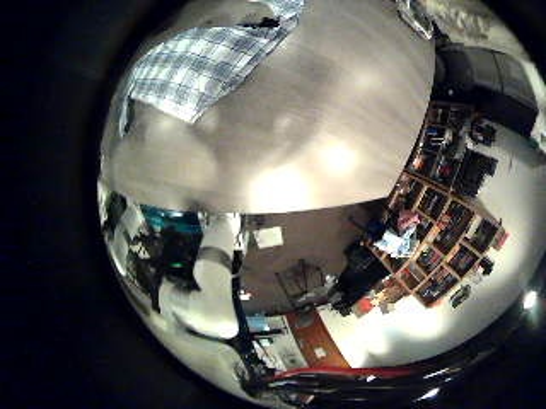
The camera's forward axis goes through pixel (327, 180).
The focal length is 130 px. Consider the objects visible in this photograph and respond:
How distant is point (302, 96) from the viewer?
8.55 inches

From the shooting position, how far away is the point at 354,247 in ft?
6.369

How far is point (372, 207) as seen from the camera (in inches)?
69.90

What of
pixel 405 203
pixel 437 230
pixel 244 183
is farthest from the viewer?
pixel 405 203

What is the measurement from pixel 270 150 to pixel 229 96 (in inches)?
5.12

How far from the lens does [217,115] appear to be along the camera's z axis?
0.165 meters

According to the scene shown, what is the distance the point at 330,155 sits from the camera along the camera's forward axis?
29.6 centimetres

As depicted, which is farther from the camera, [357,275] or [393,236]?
[357,275]

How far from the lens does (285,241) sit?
1.345 meters

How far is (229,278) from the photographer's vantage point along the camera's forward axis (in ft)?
0.627

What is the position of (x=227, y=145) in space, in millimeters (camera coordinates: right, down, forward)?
(-185, -64, 195)

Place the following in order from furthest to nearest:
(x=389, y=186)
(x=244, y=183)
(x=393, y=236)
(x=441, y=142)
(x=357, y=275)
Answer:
(x=357, y=275) → (x=441, y=142) → (x=393, y=236) → (x=389, y=186) → (x=244, y=183)

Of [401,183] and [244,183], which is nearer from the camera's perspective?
[244,183]

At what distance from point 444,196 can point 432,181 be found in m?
0.370

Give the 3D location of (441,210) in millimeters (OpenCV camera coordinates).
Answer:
(1680, 450, 1467)

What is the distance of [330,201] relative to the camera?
0.353 meters

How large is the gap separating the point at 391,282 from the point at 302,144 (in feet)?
8.084

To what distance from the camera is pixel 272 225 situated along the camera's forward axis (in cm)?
118.8

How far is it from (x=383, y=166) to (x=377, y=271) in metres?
2.247

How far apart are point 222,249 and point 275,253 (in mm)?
1391

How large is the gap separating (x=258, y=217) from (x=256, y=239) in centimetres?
31.3

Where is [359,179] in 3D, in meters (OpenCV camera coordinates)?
(0.092, -0.001, 0.367)

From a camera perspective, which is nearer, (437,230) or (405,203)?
(437,230)
